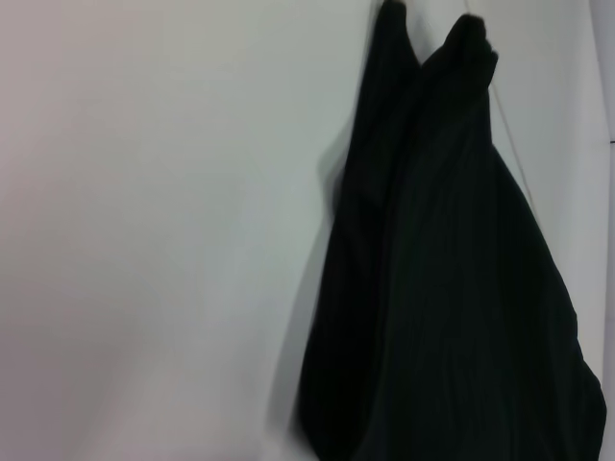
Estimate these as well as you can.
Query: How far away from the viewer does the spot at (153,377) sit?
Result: 0.147 m
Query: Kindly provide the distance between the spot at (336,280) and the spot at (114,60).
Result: 0.119 m
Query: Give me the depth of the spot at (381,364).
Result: 0.224 m
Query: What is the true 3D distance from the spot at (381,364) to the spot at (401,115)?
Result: 0.108 m
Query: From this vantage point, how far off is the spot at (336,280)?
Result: 0.227 m
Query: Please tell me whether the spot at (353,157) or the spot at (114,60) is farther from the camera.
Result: The spot at (353,157)
